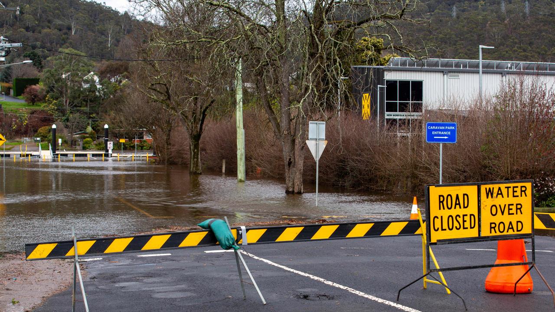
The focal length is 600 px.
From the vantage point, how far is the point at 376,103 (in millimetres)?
49625

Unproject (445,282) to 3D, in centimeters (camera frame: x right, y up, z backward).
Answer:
(206, -156, -735)

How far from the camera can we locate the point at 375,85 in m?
49.1

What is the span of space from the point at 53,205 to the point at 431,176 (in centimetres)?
1453

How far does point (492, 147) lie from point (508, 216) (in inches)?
562

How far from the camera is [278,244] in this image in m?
12.1

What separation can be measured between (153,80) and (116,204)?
77.7 feet

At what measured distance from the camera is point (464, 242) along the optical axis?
7.23m

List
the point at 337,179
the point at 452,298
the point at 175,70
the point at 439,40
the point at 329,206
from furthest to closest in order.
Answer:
1. the point at 439,40
2. the point at 175,70
3. the point at 337,179
4. the point at 329,206
5. the point at 452,298

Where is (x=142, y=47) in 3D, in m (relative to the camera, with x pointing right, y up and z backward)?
(-9.50, 7.63, -42.09)

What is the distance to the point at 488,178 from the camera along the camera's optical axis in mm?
21656

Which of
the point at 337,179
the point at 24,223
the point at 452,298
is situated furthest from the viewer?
the point at 337,179

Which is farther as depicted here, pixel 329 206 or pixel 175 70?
pixel 175 70

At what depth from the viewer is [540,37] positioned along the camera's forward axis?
72500 mm

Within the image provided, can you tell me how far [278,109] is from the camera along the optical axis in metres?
32.6

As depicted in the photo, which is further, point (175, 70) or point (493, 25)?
point (493, 25)

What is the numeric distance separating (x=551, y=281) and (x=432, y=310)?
8.47 ft

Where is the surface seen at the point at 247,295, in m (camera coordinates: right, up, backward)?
(-0.38, -1.76, -7.54)

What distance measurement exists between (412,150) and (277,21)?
799 cm

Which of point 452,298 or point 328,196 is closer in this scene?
point 452,298

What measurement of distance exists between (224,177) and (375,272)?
99.5ft

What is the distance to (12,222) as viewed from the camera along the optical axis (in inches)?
656

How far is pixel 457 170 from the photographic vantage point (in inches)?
908
